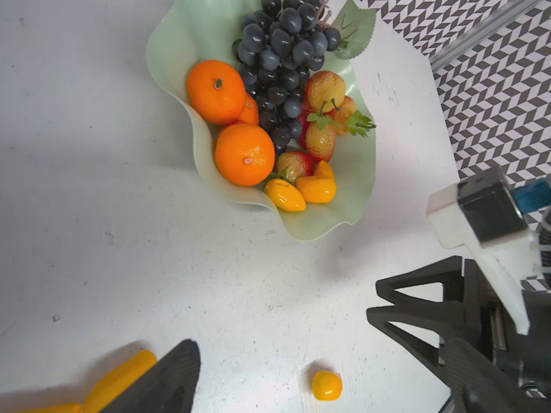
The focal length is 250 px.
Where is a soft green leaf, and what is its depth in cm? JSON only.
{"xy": [353, 22], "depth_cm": 24.7}
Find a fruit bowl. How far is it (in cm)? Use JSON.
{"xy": [195, 33], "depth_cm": 19.2}
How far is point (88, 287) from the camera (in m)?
0.156
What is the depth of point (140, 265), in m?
0.175
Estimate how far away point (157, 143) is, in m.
0.198
